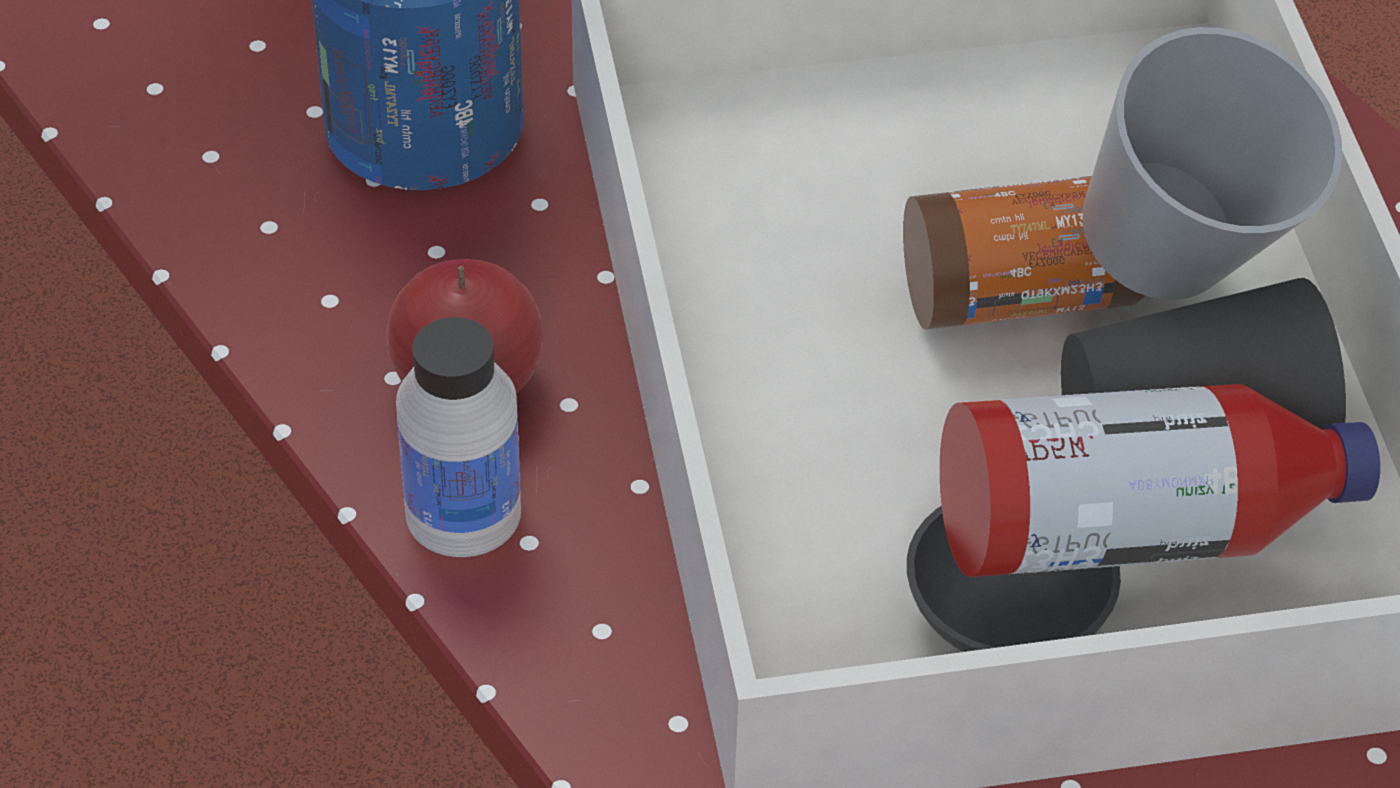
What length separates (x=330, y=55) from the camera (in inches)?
50.99

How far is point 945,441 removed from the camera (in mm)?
1157

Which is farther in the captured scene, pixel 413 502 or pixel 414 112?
pixel 414 112

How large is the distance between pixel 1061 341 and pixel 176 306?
370 millimetres

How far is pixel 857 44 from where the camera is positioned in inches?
54.65

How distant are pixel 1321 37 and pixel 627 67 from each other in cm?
117.4

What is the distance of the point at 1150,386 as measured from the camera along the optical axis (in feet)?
3.88

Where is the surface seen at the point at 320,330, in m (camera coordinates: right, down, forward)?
(-0.158, -0.026, 1.283)

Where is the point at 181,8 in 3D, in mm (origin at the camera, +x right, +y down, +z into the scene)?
(-238, -177, 1415)

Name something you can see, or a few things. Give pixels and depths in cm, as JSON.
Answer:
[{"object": "bottle", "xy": [1004, 255], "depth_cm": 124.9}]

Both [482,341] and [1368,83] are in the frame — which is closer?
[482,341]

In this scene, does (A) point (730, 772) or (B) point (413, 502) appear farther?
(B) point (413, 502)

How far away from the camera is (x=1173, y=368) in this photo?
3.883 ft

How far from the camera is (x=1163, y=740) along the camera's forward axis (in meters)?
1.14

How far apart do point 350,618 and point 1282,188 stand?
0.95 meters

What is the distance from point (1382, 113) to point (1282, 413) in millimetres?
1275

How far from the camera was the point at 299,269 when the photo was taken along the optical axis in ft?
4.29

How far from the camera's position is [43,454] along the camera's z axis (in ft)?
6.93
